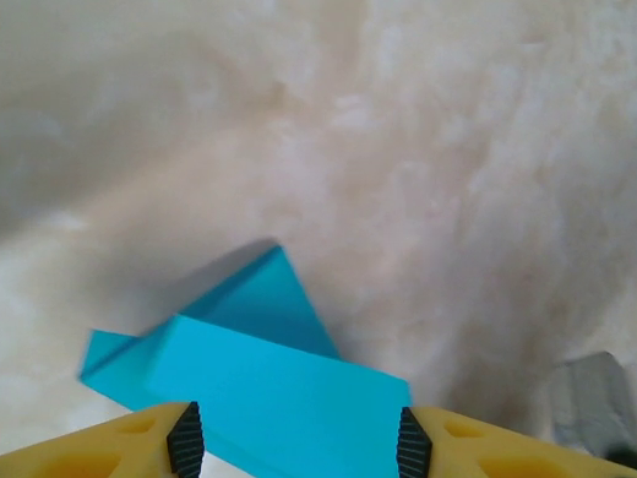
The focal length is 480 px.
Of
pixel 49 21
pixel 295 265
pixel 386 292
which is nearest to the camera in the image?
pixel 49 21

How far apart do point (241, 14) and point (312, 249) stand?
89mm

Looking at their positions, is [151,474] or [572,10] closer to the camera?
[151,474]

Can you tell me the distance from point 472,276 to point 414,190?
0.059 meters

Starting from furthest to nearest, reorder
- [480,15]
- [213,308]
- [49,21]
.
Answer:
[480,15], [213,308], [49,21]

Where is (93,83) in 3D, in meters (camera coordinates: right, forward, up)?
(-0.068, 0.142, 0.047)

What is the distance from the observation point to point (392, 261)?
214 mm

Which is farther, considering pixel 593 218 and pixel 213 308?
pixel 593 218

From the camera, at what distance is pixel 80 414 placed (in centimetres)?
14.4

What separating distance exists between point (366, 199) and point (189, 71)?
0.284 ft

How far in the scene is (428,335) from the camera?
0.751 ft

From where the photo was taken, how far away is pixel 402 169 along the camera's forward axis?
0.214 metres

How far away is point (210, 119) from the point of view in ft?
0.536

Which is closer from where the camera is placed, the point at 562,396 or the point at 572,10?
the point at 562,396

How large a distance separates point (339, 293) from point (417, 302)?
0.149ft

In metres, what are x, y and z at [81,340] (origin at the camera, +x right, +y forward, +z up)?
(-0.073, 0.143, -0.031)

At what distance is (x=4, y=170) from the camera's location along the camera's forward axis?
13.0 cm

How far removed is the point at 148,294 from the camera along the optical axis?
0.154 meters

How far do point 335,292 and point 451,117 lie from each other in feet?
0.336

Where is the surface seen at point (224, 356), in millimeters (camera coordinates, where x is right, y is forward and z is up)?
(-28, 144, -35)

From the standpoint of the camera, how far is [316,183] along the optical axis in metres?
0.189

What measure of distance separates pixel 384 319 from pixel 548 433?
0.159 meters

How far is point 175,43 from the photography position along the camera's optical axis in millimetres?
156
